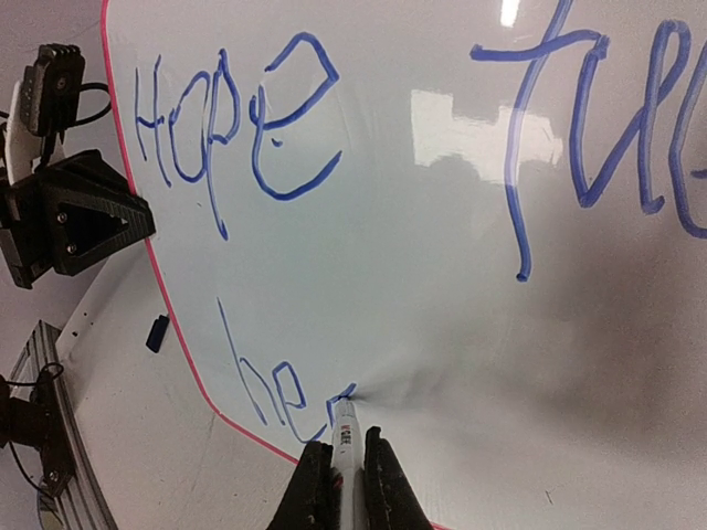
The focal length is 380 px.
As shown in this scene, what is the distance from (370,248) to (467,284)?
3.2 centimetres

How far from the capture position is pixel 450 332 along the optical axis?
116 mm

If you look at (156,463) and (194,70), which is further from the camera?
(156,463)

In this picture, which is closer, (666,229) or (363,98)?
(666,229)

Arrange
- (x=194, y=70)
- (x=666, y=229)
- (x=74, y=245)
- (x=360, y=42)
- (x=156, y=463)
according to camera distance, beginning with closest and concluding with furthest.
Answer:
(x=666, y=229)
(x=360, y=42)
(x=194, y=70)
(x=74, y=245)
(x=156, y=463)

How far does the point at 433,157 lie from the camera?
0.094 metres

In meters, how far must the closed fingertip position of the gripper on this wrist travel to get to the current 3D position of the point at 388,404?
0.056

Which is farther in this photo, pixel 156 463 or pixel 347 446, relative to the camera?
pixel 156 463

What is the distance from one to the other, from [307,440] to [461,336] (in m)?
0.132

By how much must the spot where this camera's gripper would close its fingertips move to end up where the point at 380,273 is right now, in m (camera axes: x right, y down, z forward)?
(0.009, -0.049, 0.027)

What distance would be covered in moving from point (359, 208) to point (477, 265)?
0.039m

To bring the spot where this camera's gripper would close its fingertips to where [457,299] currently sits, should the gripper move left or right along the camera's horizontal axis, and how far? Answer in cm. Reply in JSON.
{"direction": "right", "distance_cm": 3.1}

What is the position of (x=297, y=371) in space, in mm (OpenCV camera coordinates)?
(-22, 50, 173)

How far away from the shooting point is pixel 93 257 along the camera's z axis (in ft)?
0.652

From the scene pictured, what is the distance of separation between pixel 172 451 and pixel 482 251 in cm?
34.4

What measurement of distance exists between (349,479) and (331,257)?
0.074 m

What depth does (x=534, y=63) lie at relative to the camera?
7.0cm

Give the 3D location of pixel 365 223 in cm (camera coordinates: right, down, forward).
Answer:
(0.6, -1.3, 11.5)

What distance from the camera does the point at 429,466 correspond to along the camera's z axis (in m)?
0.152

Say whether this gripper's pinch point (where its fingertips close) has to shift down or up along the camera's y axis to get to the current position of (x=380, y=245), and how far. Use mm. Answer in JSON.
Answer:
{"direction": "up", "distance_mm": 57}

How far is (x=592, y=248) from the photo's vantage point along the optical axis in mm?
80

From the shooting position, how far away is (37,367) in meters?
0.475

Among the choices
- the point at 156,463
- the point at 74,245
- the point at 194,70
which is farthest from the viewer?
the point at 156,463

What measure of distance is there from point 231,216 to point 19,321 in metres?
0.617

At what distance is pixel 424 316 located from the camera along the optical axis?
0.388ft

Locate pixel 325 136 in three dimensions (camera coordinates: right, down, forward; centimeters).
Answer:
(-0.6, -3.8, 10.9)

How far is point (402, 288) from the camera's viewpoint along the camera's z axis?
0.118 metres
